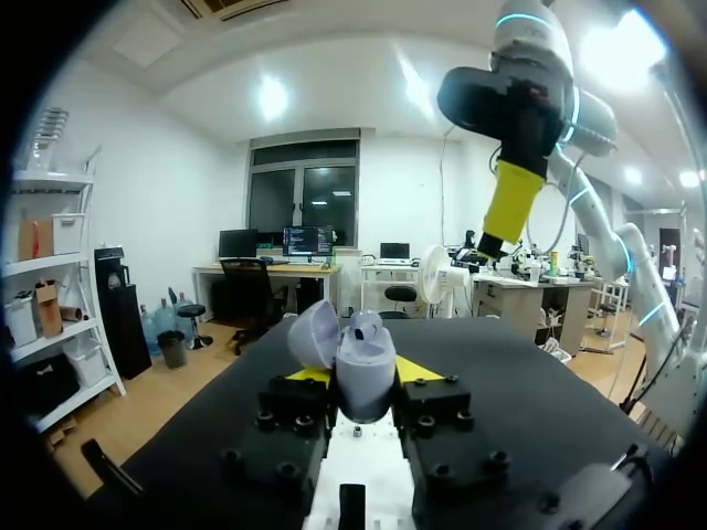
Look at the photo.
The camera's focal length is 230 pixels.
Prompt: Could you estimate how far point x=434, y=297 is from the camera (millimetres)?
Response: 1215 mm

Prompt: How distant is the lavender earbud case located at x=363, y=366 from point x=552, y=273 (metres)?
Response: 1.925 m

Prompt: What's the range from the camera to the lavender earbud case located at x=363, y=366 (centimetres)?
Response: 8.6 cm

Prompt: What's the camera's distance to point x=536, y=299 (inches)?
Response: 49.6 in

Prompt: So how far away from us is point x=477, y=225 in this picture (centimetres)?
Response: 257.3 cm

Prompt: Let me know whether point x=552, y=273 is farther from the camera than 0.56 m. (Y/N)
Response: Y

